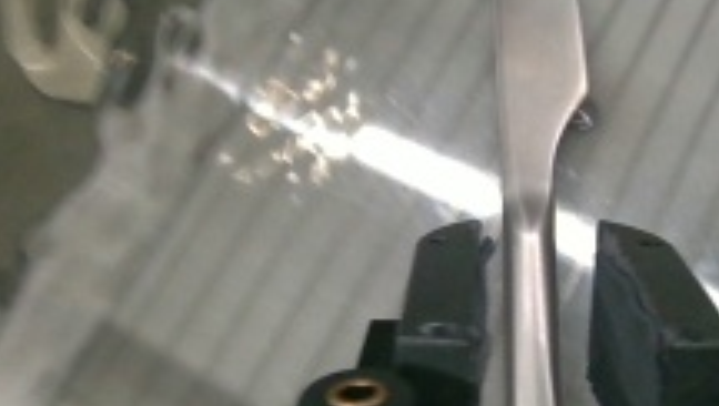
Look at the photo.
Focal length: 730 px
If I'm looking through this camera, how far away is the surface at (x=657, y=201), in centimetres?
15.4 cm
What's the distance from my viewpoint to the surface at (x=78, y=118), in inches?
7.4 in
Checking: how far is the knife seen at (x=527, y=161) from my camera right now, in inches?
6.2 in
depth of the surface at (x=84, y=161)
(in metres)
0.184 m
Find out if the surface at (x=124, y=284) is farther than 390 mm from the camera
no
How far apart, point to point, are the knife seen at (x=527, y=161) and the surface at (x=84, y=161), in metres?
0.105 m
